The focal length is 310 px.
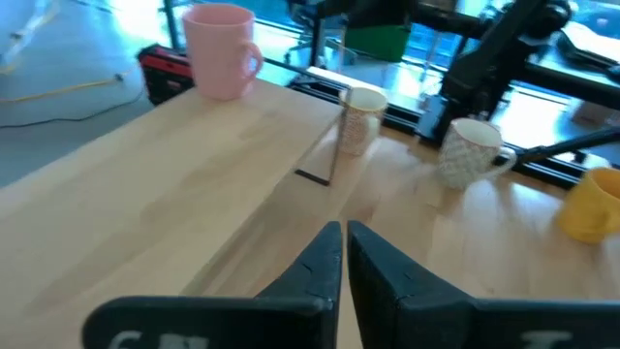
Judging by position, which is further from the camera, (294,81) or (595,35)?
(595,35)

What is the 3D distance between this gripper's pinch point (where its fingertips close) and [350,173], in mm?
464

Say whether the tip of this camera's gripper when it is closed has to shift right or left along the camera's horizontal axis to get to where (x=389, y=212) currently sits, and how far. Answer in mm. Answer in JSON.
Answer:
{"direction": "right", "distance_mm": 115}

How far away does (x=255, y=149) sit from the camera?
34.7 cm

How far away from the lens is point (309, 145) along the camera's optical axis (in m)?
0.365

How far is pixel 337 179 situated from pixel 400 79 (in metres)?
2.578

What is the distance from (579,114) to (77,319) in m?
3.626

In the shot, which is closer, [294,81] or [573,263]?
[573,263]

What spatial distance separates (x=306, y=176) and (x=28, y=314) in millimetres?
398

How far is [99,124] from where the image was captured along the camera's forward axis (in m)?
1.984

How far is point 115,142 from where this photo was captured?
329 mm

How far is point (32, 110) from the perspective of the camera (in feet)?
6.626

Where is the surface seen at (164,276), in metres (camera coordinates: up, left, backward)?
(-0.072, 0.108, -0.226)

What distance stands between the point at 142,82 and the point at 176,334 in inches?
111.64

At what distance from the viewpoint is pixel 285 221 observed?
468 mm

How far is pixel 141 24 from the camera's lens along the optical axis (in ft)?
10.877

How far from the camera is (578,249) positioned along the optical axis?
49.4 centimetres

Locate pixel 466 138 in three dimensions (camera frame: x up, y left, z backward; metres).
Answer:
(0.068, -0.262, -0.532)

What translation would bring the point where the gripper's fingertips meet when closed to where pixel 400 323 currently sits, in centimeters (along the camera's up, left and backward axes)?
(-0.8, -0.6, 5.2)

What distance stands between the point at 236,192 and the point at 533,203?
1.789ft

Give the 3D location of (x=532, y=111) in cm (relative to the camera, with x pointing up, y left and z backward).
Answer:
(59.7, -196.0, -277.0)

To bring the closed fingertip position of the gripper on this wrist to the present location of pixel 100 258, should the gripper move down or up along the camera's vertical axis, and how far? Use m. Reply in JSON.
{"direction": "down", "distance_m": 0.041}

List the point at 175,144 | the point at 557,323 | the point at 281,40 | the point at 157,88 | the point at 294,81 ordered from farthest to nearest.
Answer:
the point at 281,40 → the point at 157,88 → the point at 294,81 → the point at 175,144 → the point at 557,323

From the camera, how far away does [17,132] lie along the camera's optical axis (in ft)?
6.049

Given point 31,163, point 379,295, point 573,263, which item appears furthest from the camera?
point 31,163

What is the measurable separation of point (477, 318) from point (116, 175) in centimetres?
33.0

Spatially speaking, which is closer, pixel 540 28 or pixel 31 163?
pixel 540 28
